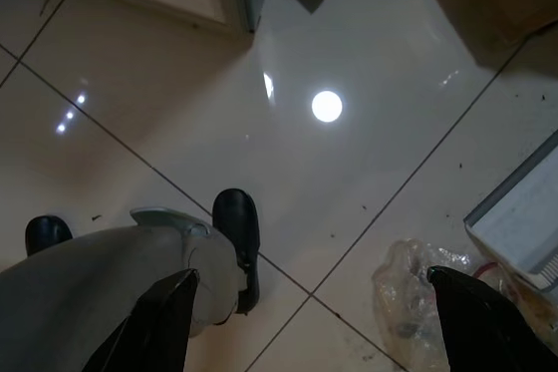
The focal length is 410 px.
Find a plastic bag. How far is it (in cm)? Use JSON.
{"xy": [407, 314], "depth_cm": 60.2}
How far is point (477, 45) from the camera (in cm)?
58.9
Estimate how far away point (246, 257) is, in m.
0.592
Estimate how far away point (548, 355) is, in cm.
7.6
